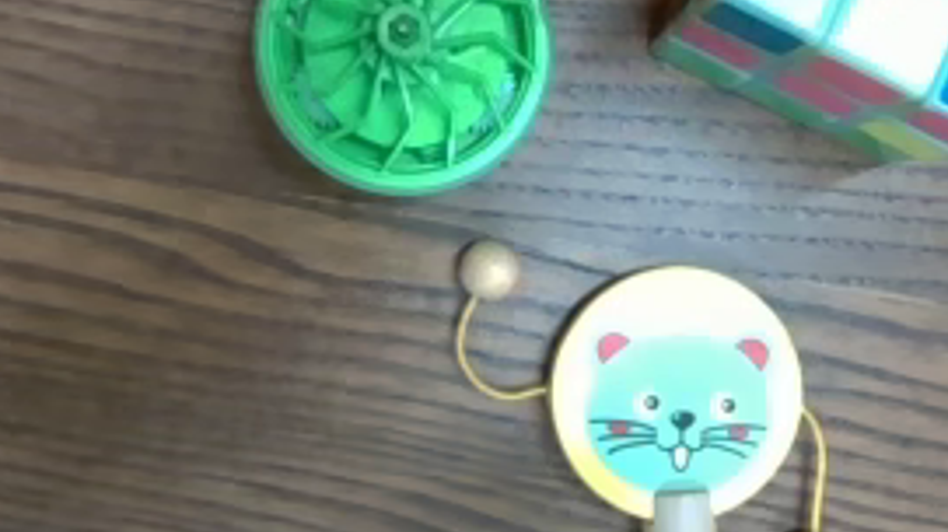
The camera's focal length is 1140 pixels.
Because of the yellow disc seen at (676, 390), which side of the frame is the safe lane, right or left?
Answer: Left
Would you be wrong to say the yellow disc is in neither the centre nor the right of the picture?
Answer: Yes
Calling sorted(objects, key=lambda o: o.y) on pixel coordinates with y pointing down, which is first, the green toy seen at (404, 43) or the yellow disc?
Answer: The green toy
